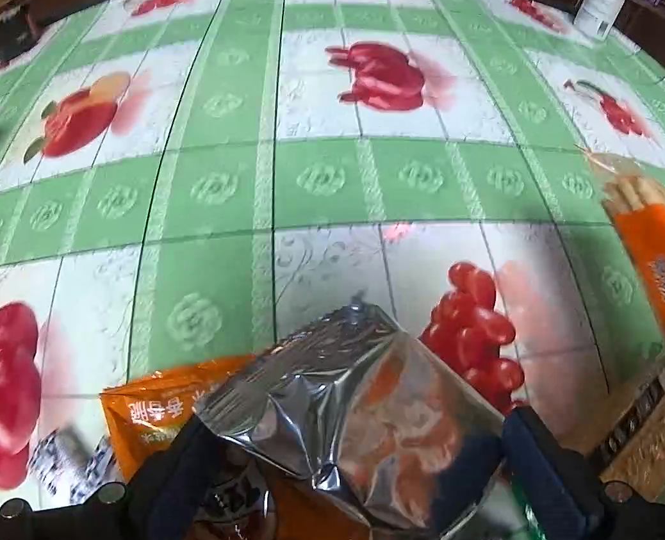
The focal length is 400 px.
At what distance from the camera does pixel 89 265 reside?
0.161 meters

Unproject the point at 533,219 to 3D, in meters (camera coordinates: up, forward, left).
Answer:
(0.028, 0.184, -0.103)

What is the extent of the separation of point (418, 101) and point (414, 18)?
135 millimetres

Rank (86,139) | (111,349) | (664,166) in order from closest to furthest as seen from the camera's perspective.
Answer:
(111,349)
(86,139)
(664,166)

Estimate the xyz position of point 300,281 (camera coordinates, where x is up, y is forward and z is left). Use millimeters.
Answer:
(-5, 160, 13)

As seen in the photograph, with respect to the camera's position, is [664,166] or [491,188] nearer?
[491,188]

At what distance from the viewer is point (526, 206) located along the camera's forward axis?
0.615 feet

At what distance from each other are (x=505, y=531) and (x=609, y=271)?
14.6 cm

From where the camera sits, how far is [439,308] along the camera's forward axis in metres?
0.155

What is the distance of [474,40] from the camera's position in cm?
27.9

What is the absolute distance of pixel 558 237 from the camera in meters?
0.179

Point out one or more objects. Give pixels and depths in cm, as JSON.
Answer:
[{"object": "silver foil snack packet", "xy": [362, 416], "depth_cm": 8.9}]

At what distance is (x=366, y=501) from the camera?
78 mm

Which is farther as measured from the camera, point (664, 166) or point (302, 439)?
point (664, 166)

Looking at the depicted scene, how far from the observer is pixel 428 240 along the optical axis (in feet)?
0.564

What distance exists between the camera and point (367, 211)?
17.9 centimetres

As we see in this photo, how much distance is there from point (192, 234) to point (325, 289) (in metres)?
0.066

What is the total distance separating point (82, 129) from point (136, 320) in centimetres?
15.3
